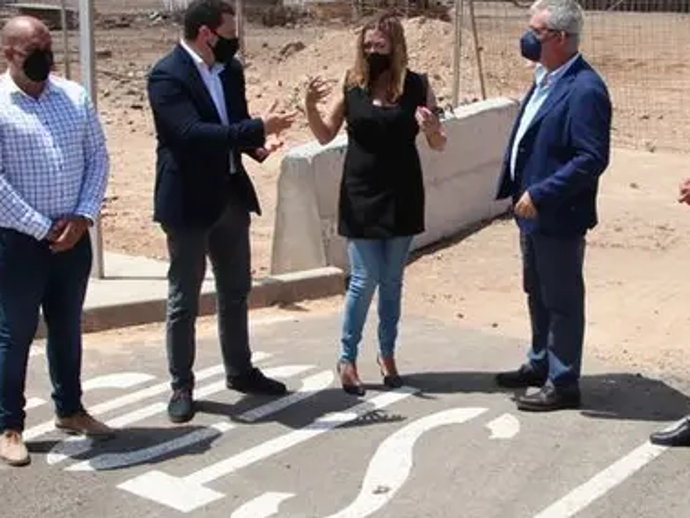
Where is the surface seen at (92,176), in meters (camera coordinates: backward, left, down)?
(-5.51, 1.06, -0.35)

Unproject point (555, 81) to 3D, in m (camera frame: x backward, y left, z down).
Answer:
(-5.92, -0.99, -0.83)

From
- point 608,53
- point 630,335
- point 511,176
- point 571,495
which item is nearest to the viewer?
point 571,495

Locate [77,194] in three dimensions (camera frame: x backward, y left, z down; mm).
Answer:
(-5428, 1101, -267)

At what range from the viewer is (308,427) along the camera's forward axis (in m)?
5.99

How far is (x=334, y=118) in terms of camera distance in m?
6.19

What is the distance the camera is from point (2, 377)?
17.9 feet

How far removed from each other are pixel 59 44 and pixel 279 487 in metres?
22.8

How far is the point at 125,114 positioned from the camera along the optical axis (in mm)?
18037

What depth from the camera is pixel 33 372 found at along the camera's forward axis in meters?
6.85

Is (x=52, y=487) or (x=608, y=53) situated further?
(x=608, y=53)

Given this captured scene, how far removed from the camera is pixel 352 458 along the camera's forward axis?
5574 millimetres

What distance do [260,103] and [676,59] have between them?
8.62 metres

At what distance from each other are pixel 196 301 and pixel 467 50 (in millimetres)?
15914

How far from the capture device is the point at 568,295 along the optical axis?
239 inches

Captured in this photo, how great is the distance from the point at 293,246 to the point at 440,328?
1473 millimetres

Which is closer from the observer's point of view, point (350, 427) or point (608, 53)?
point (350, 427)

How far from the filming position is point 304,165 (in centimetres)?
875

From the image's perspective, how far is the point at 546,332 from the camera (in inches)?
255

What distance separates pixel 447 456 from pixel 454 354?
1.73 metres

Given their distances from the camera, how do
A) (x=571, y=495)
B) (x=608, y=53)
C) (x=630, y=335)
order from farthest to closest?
(x=608, y=53) > (x=630, y=335) > (x=571, y=495)

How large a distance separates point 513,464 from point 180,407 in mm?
1589
